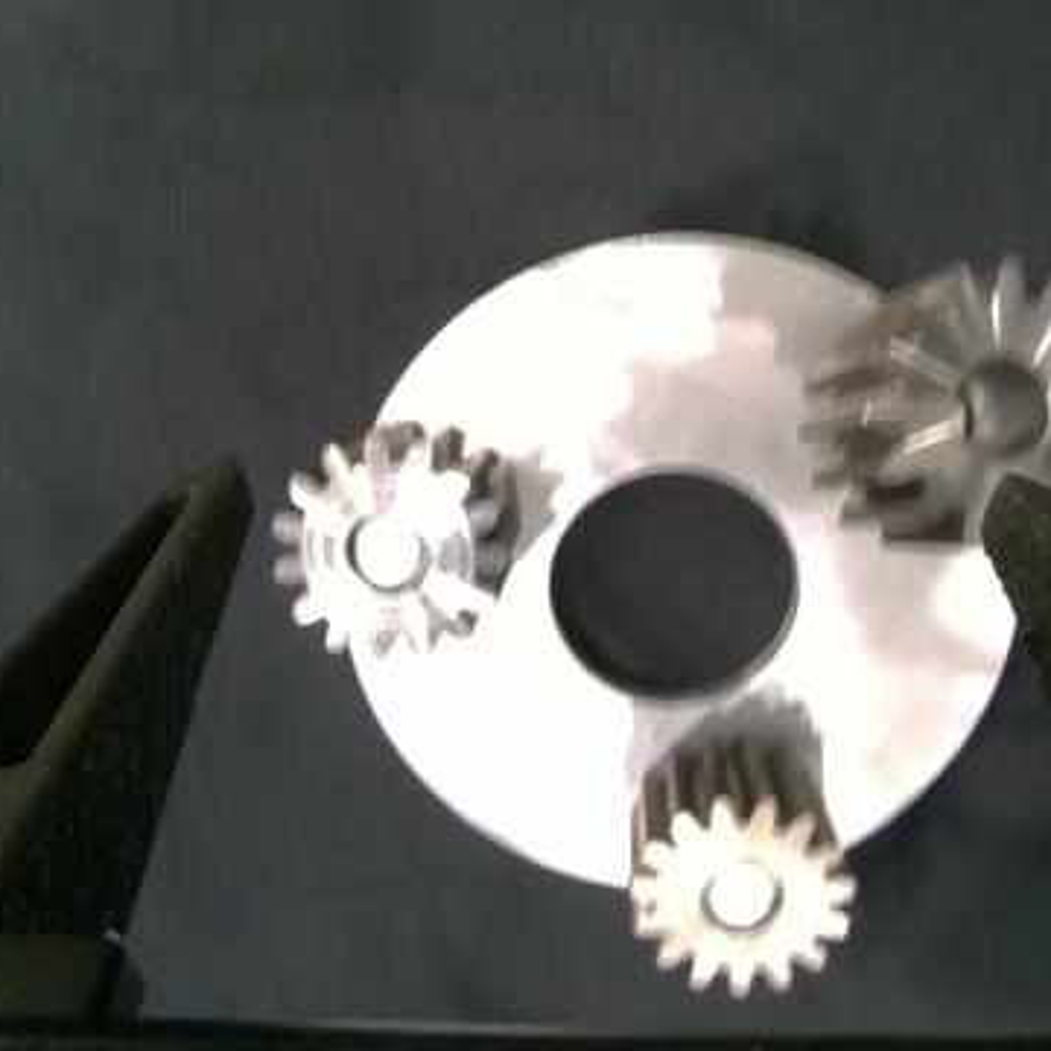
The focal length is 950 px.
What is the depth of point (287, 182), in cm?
18.8
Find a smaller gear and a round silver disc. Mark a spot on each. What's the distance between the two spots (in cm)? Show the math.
Smaller gear: at (745, 888), depth: about 17.8 cm
Round silver disc: at (614, 369), depth: about 18.4 cm
Difference in the image plane: about 10.2 cm
Depth difference = 18.4 - 17.8 = 0.6 cm
Total distance = sqrt(difference in the image plane^2 + depth difference^2) = sqrt(10.2^2 + 0.6^2) = 10.2 cm
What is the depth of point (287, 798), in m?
0.222
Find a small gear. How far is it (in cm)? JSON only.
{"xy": [401, 526], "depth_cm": 16.4}
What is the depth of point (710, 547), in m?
0.198
